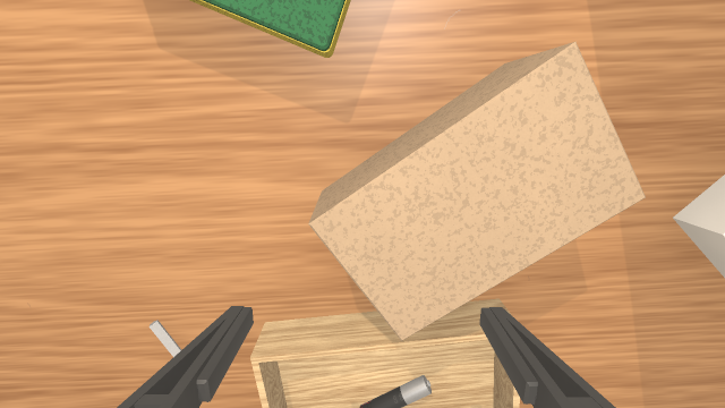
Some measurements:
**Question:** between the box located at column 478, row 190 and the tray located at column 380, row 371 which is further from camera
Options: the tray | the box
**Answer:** the tray

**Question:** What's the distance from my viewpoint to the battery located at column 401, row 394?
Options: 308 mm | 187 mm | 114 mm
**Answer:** 187 mm

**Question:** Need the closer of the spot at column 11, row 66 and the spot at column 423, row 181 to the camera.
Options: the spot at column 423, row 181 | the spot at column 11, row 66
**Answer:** the spot at column 423, row 181

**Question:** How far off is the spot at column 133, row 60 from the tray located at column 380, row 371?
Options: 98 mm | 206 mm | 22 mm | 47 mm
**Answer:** 206 mm

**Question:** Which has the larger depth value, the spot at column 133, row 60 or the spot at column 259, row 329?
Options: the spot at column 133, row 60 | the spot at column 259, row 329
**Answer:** the spot at column 259, row 329

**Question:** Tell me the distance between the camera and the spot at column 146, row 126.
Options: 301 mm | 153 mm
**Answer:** 153 mm

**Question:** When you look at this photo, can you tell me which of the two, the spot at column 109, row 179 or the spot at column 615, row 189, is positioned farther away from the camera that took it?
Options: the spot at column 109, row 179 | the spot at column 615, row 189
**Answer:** the spot at column 109, row 179

